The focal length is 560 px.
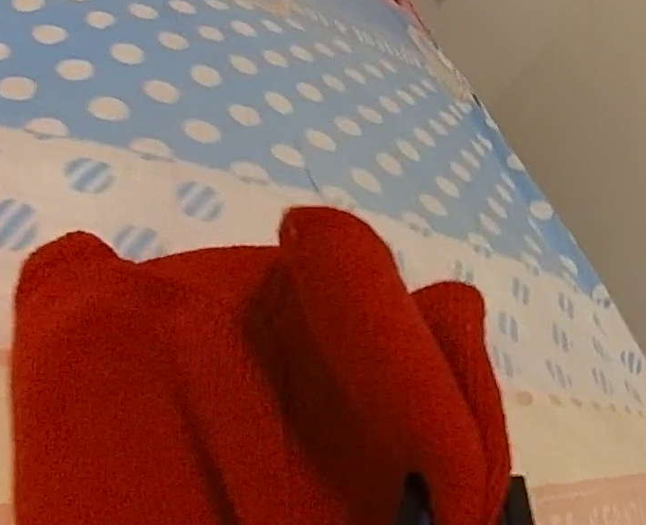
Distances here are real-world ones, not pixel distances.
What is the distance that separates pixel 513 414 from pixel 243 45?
0.434m

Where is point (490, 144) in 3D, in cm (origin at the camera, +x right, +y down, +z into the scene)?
(22.4, -16.8, 73.1)

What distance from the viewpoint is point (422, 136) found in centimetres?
60.4

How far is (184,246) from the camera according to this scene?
1.010ft

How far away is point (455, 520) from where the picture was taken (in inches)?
3.94

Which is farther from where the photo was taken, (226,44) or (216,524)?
(226,44)

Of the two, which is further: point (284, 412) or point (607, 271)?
point (607, 271)

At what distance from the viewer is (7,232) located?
253 millimetres

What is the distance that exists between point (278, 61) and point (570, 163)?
1326mm

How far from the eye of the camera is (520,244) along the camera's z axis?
0.546 m

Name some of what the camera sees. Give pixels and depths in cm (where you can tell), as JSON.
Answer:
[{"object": "red sweater", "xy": [163, 420]}, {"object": "bed", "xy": [27, 78], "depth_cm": 34.1}]

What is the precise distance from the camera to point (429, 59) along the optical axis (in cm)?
88.2

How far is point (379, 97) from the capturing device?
2.027ft

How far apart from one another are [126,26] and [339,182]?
253 mm

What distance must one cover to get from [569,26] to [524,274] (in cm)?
152.3

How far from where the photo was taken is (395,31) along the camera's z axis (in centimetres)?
90.1

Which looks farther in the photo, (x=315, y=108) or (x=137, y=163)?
(x=315, y=108)

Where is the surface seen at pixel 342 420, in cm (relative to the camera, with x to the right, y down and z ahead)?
(0.4, 3.8, 12.9)
